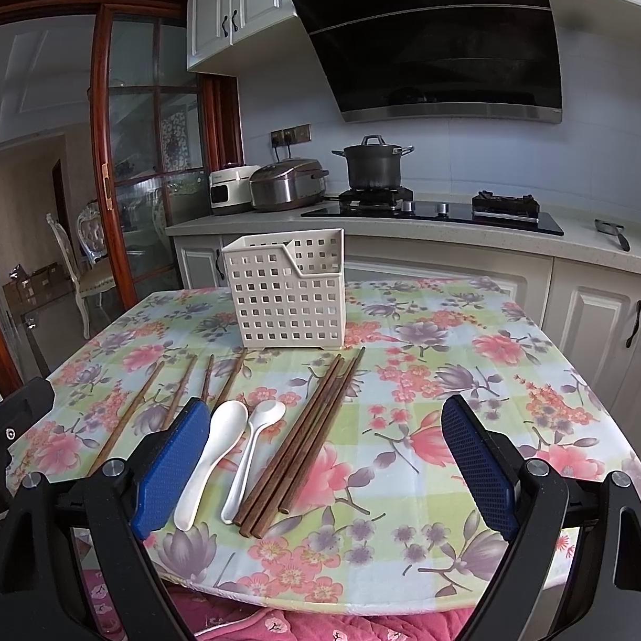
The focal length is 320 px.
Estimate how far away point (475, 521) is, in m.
0.19
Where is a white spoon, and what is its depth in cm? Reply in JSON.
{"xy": [267, 414], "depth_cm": 30.0}
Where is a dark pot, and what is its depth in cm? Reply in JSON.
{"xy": [372, 162], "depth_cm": 98.8}
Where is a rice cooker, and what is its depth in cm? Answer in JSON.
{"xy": [229, 184], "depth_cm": 136.0}
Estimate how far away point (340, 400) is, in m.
0.34
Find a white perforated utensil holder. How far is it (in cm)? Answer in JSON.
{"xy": [285, 279], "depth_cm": 39.6}
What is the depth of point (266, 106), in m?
1.48
